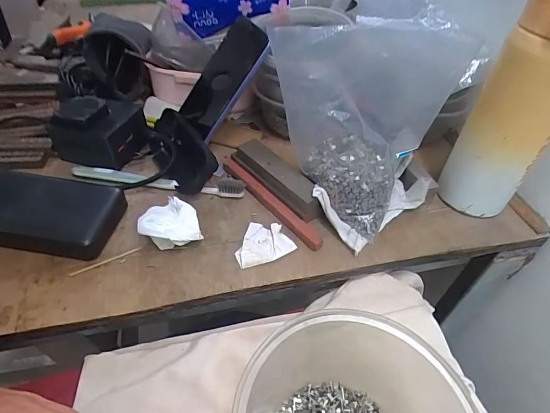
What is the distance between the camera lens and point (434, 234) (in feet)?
1.174

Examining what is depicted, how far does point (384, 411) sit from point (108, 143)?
35.1 centimetres

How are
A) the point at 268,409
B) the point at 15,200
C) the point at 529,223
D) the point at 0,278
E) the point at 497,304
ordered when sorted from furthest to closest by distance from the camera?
the point at 497,304, the point at 529,223, the point at 15,200, the point at 0,278, the point at 268,409

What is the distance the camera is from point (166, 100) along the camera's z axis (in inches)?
18.80

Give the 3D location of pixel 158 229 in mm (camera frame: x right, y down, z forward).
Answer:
(-102, 20, 317)

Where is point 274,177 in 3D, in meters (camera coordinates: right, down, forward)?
(-0.001, -0.030, 0.371)

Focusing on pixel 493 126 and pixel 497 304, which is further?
pixel 497 304

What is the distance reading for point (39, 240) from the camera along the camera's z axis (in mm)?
316

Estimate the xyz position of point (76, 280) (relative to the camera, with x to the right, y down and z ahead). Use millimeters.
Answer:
(-167, 62, 305)

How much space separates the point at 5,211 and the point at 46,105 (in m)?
0.202

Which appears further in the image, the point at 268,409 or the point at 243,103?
the point at 243,103

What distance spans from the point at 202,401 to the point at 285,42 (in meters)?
0.301

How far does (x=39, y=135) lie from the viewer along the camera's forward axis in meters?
0.422

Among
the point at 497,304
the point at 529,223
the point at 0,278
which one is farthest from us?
the point at 497,304

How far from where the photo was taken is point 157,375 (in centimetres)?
27.7

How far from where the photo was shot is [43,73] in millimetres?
493

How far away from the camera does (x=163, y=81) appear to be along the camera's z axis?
45.6 cm

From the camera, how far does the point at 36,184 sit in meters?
0.349

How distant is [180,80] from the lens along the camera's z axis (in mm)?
444

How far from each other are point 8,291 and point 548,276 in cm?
51.6

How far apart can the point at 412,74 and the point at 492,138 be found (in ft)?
0.572

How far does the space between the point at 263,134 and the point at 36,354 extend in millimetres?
333

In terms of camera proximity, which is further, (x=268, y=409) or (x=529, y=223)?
(x=529, y=223)
